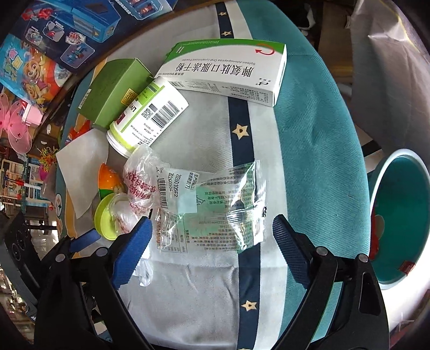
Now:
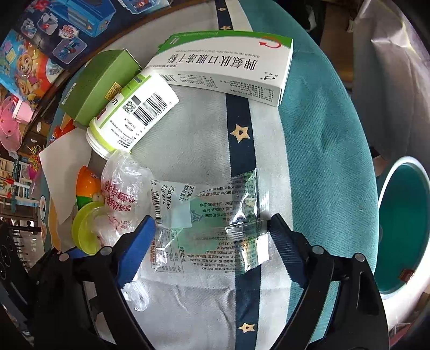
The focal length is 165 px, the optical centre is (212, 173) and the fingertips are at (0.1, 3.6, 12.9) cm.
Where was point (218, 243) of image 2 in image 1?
[219, 227]
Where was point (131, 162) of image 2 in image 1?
[153, 157]
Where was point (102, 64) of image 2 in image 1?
[115, 72]
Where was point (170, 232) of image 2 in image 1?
[176, 217]
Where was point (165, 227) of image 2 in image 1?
[171, 211]
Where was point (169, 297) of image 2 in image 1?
[180, 277]
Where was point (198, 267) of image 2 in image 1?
[200, 247]
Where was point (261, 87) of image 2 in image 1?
[257, 92]
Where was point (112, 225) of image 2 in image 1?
[132, 210]
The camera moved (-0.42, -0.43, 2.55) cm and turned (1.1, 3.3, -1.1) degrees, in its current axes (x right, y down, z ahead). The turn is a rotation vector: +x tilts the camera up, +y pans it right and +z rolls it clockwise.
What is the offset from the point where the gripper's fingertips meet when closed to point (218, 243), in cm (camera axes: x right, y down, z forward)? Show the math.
Same point in image 1: (219, 227)
Lens distortion: too large to triangulate
Depth ≈ 10.7 cm
Right of the camera ≈ 0.4 cm
Down from the camera ≈ 4.8 cm
Offset = (right, down, depth) - fingertips = (0.4, 4.8, 10.7) - (0.1, 3.6, 12.9) = (0.3, 1.2, -2.2) cm
Between the fingers? yes
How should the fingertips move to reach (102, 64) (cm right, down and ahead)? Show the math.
Same point in image 1: (115, 72)
Lens distortion: too large to triangulate
Depth ≈ 12.9 cm
Right of the camera ≈ -13.0 cm
Down from the camera ≈ -12.8 cm
Offset = (right, down, depth) - fingertips = (-13.0, -12.8, 12.9) - (0.1, 3.6, 12.9) = (-13.1, -16.4, 0.0) cm
Between the fingers? no
